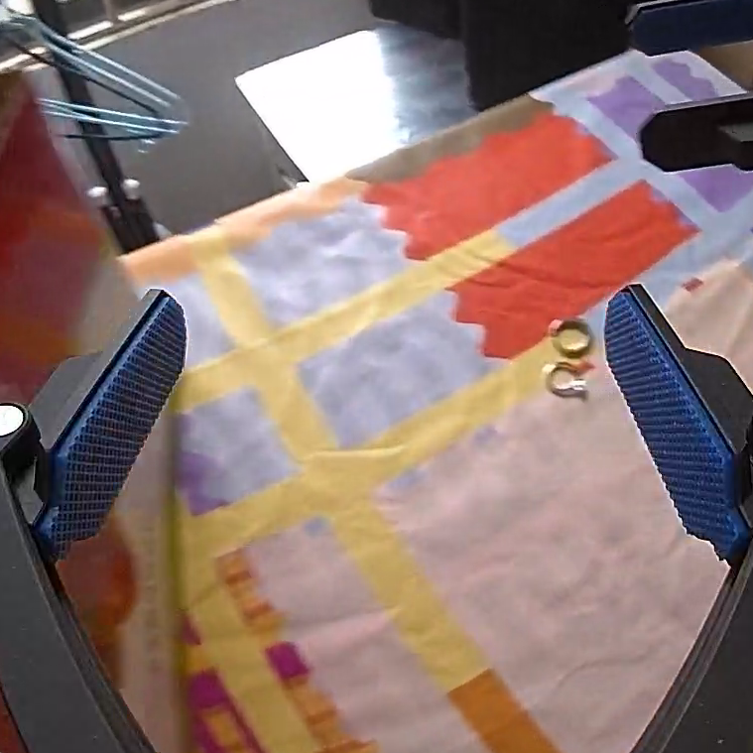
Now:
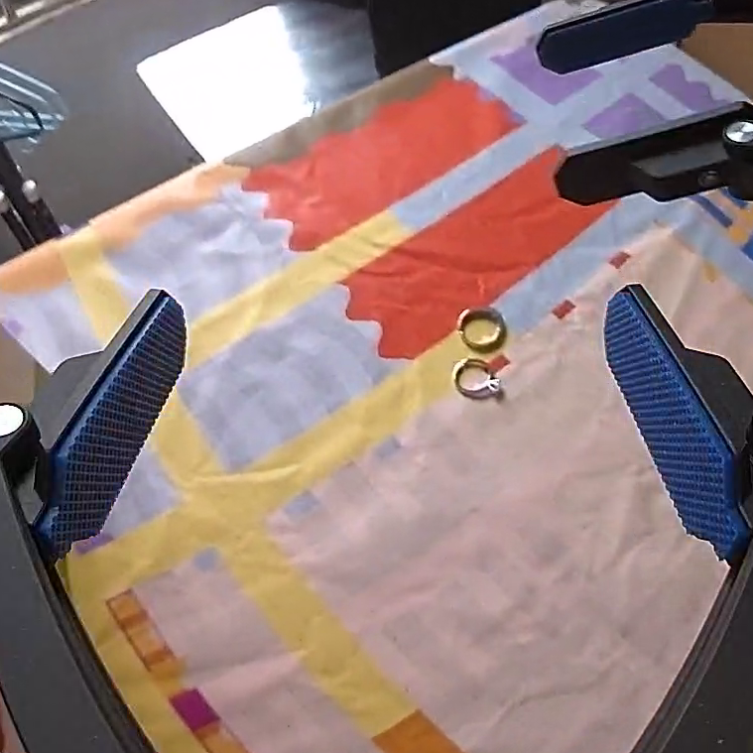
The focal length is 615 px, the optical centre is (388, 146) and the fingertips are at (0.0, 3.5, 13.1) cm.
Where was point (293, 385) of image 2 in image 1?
[404, 375]
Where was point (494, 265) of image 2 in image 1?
[585, 282]
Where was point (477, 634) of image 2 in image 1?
[548, 601]
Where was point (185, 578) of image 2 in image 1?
[293, 541]
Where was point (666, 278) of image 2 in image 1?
[730, 304]
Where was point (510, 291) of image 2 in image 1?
[598, 305]
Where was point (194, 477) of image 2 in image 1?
[311, 452]
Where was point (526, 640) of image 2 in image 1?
[589, 611]
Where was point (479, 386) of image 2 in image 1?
[567, 386]
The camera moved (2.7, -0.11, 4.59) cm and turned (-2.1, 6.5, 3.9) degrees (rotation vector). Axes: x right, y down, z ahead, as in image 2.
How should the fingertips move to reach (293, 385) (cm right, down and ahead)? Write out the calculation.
Match in image 1: (404, 375)
Lens distortion: too large to triangulate
Depth by eye ≈ 28.6 cm
Right of the camera ≈ -4.7 cm
Down from the camera ≈ 11.8 cm
Offset = (right, down, depth) - fingertips = (-4.7, 11.8, 28.6) - (0.0, 3.5, 13.1) = (-4.7, 8.3, 15.5) cm
Between the fingers? no
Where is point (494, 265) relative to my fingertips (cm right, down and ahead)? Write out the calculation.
Match in image 1: (585, 282)
Lens distortion: too large to triangulate
Depth by eye ≈ 33.7 cm
Right of the camera ≈ 6.0 cm
Down from the camera ≈ 6.7 cm
Offset = (right, down, depth) - fingertips = (6.0, 6.7, 33.7) - (0.0, 3.5, 13.1) = (6.0, 3.2, 20.6) cm
Between the fingers? no
